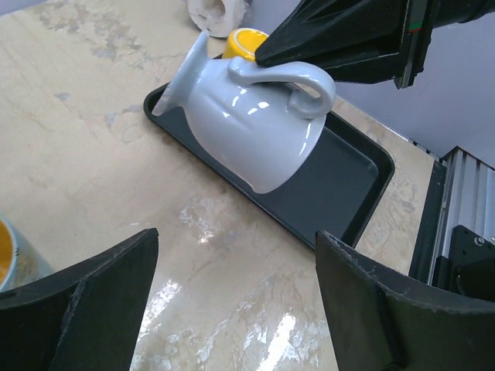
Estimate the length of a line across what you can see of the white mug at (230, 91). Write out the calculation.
Physical span ~ 9.5 cm
Edge pixels: (184, 61), (313, 147)
Span in the image = sqrt((313 - 184)**2 + (147 - 61)**2) = 155 px
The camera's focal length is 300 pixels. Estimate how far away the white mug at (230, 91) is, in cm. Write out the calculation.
Distance from the camera = focal length * physical span / span in the image = 300 * 9.5 / 155 = 18.4 cm
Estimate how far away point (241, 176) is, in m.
0.219
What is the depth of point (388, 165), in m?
0.479
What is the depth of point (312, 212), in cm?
41.1
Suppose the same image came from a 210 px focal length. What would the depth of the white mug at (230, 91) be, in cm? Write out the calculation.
Distance from the camera = focal length * physical span / span in the image = 210 * 9.5 / 155 = 12.9 cm
